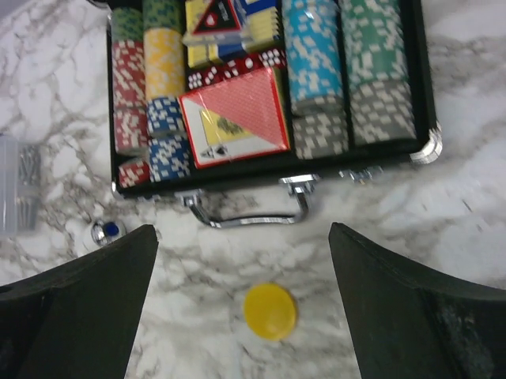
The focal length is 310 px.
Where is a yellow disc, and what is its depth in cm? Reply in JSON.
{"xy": [270, 311], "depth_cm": 27.5}
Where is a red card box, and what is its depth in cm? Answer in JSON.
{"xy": [237, 118], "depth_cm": 26.3}
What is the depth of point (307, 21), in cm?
22.4
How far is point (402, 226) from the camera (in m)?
0.235
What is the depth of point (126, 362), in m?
0.116
